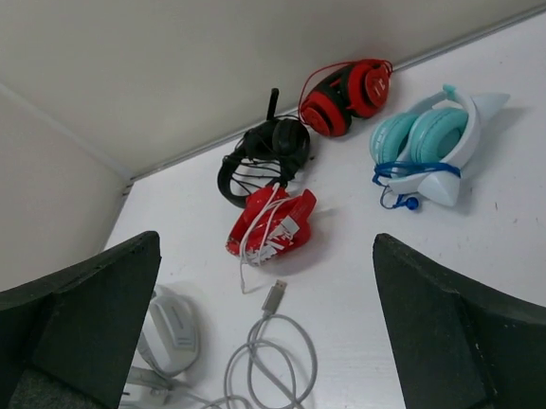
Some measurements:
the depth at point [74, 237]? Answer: Roughly 952 mm from the viewpoint.
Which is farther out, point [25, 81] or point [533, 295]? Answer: Point [25, 81], it's more distant.
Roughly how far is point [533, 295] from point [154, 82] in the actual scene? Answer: Roughly 781 mm.
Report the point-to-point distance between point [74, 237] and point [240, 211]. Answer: About 522 mm apart.
